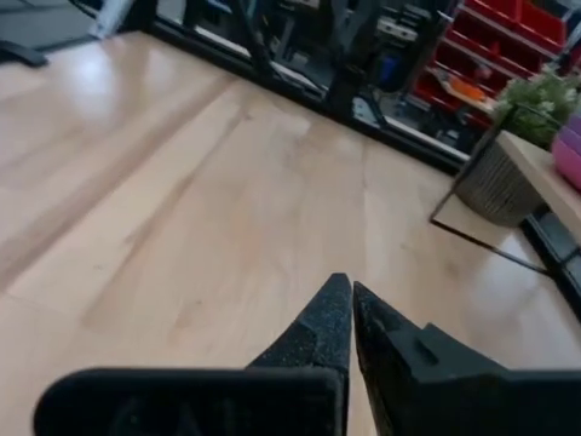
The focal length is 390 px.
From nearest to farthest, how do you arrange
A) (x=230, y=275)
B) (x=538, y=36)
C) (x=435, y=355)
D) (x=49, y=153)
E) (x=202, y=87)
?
(x=435, y=355), (x=230, y=275), (x=49, y=153), (x=202, y=87), (x=538, y=36)

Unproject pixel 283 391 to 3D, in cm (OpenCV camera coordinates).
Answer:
(-0.1, 1.6, 3.6)

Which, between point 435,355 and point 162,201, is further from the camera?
point 162,201

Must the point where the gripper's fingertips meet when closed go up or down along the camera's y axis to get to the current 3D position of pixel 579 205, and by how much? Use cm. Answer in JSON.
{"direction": "up", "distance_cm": 2.9}

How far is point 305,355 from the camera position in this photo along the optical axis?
0.206ft

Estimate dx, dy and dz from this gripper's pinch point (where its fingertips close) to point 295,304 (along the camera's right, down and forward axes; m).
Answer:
(-0.011, 0.048, 0.199)

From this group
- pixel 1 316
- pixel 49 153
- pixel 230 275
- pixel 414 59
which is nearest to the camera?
pixel 1 316

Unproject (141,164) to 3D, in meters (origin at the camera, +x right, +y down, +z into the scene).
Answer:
(-0.139, -0.050, 0.373)

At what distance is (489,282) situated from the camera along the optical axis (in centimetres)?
45.2

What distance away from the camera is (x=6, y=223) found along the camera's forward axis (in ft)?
0.868

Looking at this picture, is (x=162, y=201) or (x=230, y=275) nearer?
(x=230, y=275)

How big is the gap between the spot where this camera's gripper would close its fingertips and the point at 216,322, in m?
0.178

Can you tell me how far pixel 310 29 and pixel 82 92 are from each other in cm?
26.3

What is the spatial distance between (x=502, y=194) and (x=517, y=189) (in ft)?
0.069

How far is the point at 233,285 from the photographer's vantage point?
0.298m

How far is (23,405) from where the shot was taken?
0.189 meters

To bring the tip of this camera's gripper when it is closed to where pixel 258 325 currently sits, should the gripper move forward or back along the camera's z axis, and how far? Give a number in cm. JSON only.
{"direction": "forward", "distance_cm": 16.9}

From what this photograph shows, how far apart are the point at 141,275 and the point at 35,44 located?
1.236 feet

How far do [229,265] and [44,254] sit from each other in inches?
4.87

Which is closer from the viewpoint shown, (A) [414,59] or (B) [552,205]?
(B) [552,205]

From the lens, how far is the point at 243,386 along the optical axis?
0.118 feet

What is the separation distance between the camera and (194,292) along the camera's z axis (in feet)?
0.916

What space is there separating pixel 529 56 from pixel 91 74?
12.252ft

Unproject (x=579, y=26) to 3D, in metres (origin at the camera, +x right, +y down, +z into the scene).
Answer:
(2.520, -1.677, 3.293)

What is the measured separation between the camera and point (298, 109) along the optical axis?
25.96 inches

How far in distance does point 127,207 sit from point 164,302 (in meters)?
0.097

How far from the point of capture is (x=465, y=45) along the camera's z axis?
10.895 feet
